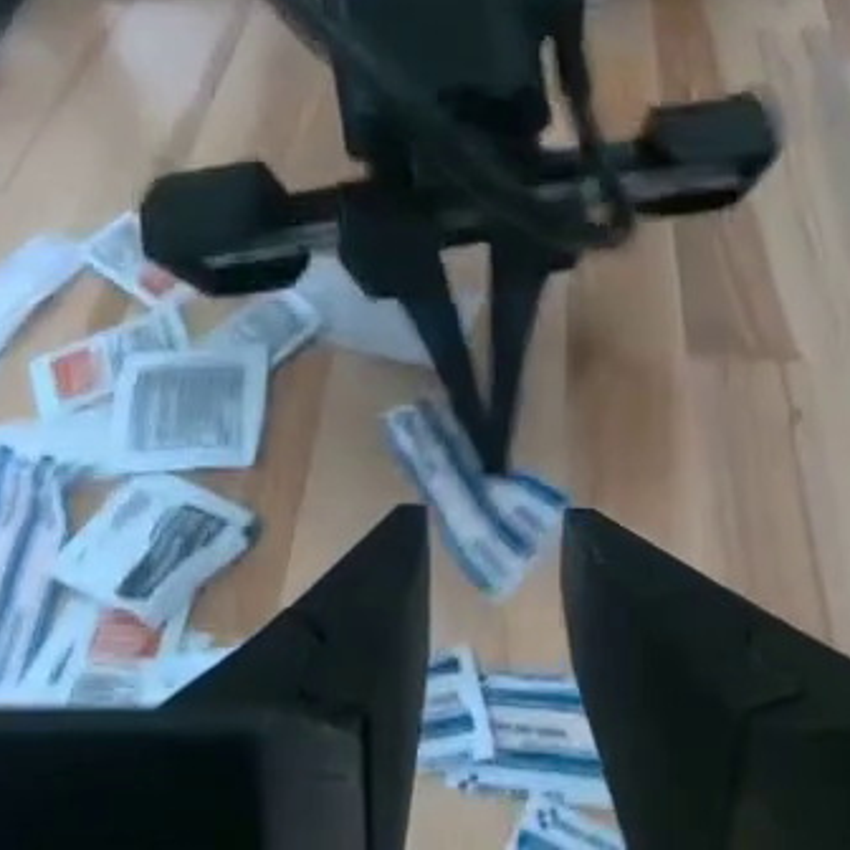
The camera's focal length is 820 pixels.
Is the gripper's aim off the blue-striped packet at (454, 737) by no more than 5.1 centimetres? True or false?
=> false
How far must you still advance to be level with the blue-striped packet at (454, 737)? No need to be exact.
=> 3 inches
